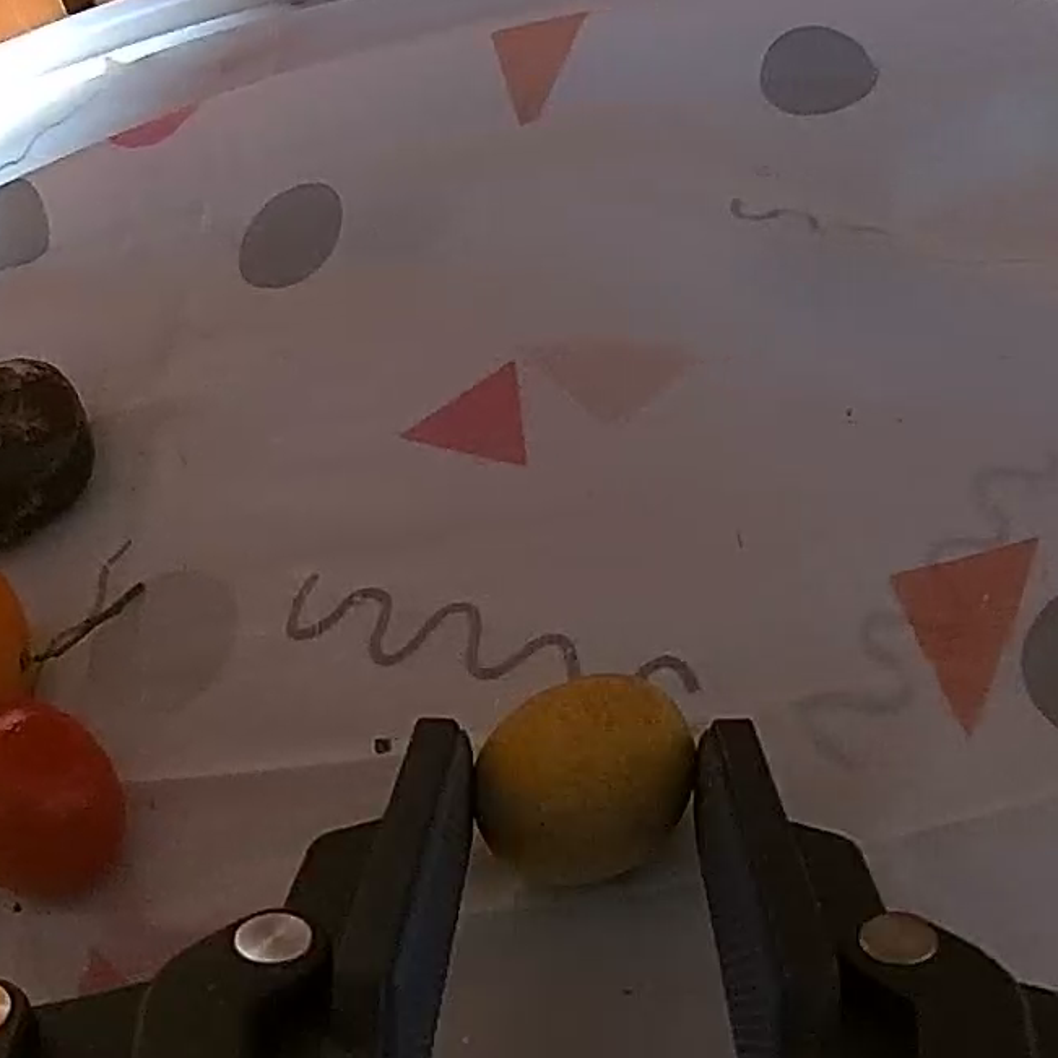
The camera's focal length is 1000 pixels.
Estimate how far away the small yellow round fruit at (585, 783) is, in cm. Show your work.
Real size ≈ 2.5 cm
Edge pixels: (585, 676), (585, 883)
Size in the image = 883 - 676 = 207 px
Distance from the camera = focal length * real size / size in the image = 1000 * 2.5 / 207 = 12.1 cm
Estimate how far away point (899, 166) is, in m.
0.215
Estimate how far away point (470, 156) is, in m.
0.239
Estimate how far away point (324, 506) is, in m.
0.178
